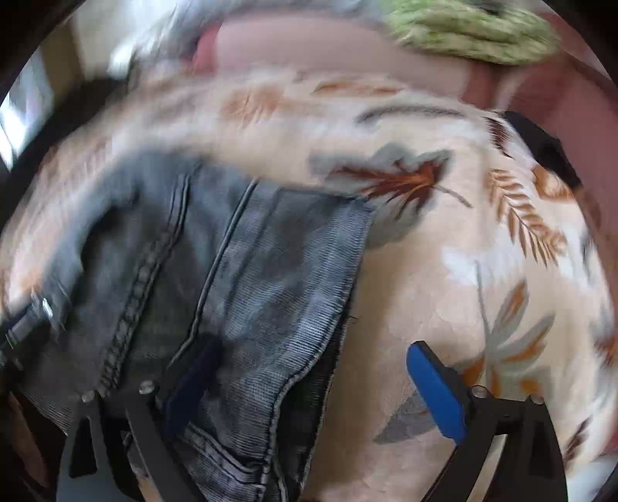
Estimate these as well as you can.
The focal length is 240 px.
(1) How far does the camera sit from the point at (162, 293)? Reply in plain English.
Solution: The picture puts the point at (162, 293) at a depth of 114 mm.
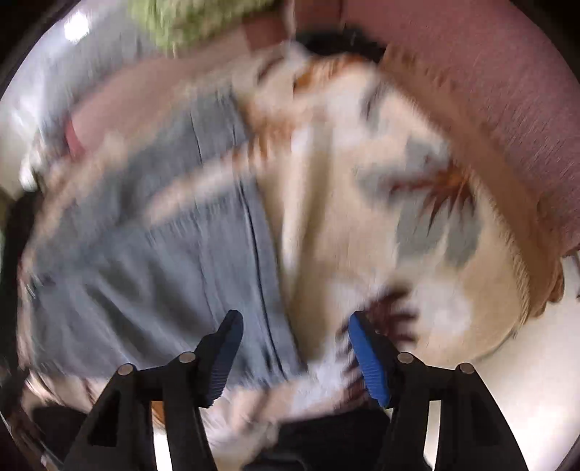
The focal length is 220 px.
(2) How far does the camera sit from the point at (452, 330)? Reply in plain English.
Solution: The picture puts the point at (452, 330) at a depth of 133 mm.
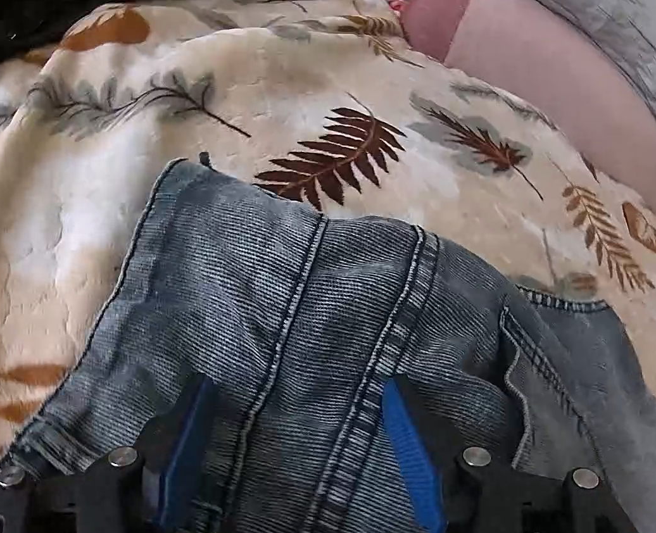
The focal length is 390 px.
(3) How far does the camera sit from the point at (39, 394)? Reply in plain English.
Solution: The picture puts the point at (39, 394) at a depth of 107 mm.
